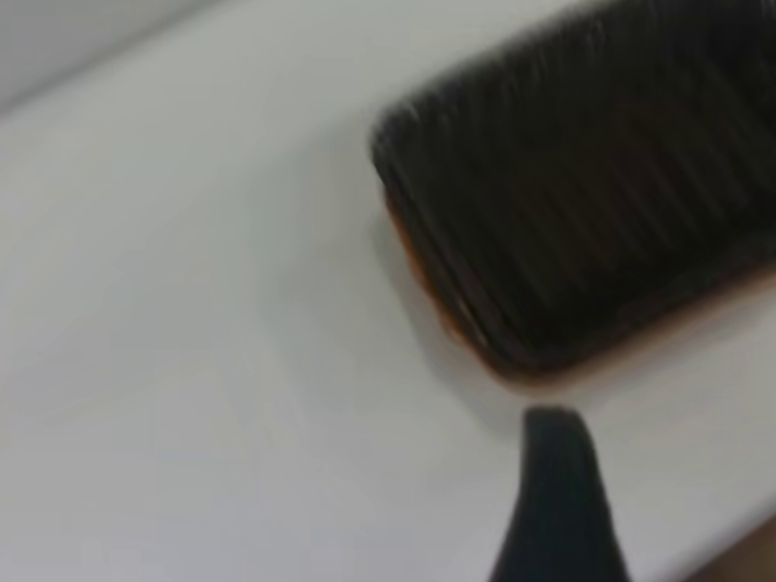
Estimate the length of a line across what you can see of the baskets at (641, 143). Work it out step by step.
True size ≈ 20.3 cm
Edges: (578, 10), (715, 295)
Apparent size = √((715 - 578)² + (295 - 10)²) = 316 px
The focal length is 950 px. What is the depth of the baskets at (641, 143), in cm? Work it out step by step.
Distance from the camera = focal length · true size / apparent size = 950 · 20.3 / 316 = 61.0 cm
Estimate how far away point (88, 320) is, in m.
0.684
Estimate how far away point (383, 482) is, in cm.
62.7
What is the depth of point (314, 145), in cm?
73.3
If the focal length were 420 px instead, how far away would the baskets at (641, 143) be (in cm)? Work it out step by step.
Distance from the camera = focal length · true size / apparent size = 420 · 20.3 / 316 = 27.0 cm
